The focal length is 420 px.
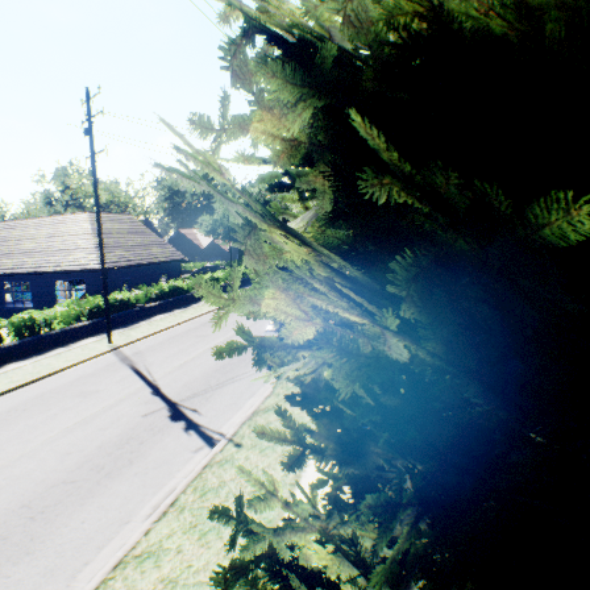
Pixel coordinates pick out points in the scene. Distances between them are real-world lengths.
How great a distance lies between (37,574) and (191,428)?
474 centimetres

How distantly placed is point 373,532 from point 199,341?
1748cm

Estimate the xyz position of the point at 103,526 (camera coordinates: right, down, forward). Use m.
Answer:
(-3.19, 3.81, 6.94)

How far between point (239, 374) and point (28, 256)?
944 inches

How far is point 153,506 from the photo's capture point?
7.45 m

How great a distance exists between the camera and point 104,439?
9.99m

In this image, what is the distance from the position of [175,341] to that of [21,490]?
12.1 meters

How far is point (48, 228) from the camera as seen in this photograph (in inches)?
1251

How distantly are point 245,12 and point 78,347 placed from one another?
68.9 feet

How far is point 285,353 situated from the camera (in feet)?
7.55

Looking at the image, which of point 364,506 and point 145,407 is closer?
point 364,506

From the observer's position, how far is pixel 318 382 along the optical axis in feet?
7.42

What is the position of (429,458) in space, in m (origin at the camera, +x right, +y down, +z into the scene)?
(0.44, 0.54, 1.49)

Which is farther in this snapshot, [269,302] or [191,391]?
[191,391]

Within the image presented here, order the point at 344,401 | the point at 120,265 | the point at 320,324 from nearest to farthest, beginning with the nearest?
the point at 320,324, the point at 344,401, the point at 120,265

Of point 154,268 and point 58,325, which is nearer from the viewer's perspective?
point 58,325

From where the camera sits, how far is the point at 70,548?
21.1 feet

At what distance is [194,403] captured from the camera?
39.6ft

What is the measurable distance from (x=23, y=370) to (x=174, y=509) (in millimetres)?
12073

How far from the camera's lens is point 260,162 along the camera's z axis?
1.75m

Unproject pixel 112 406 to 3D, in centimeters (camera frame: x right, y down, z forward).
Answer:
(-535, 323, 1204)

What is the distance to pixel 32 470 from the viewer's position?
8625mm

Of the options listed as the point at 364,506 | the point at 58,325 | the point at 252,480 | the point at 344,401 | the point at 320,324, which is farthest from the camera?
the point at 58,325
